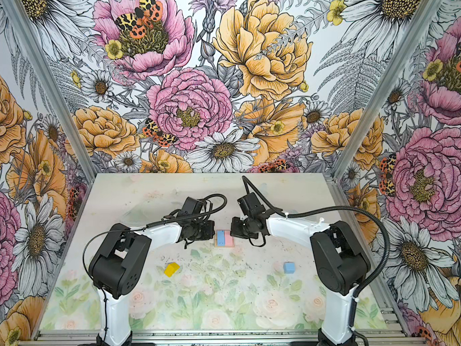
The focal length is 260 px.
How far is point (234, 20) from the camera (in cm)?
79.4
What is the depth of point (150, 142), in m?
1.121
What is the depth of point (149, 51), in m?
0.851
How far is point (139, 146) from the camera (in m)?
1.141
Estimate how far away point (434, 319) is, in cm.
76.4
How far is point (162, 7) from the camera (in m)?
0.762
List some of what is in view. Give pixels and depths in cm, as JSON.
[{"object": "yellow wood block", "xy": [173, 267], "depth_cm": 91.9}]
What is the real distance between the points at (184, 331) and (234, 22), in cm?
98.0
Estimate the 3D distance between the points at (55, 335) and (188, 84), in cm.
94.8
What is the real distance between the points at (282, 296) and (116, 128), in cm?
91.1
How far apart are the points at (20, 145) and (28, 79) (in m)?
0.223
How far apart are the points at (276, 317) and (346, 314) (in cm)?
28.3
